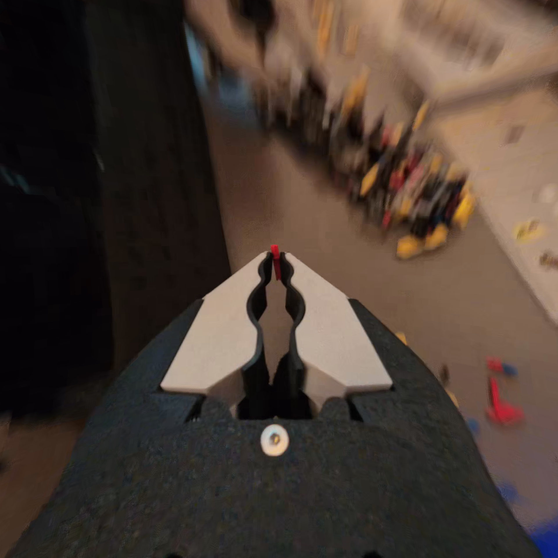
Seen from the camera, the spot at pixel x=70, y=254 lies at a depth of 11.5 inches.
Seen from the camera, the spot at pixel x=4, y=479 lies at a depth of 27.9 inches.
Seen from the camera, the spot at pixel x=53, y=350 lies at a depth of 12.3 inches.
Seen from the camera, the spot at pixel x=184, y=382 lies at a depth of 2.6 inches.
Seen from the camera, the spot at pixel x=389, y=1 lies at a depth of 12.7 inches.
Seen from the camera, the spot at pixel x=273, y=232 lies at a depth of 9.3 inches.
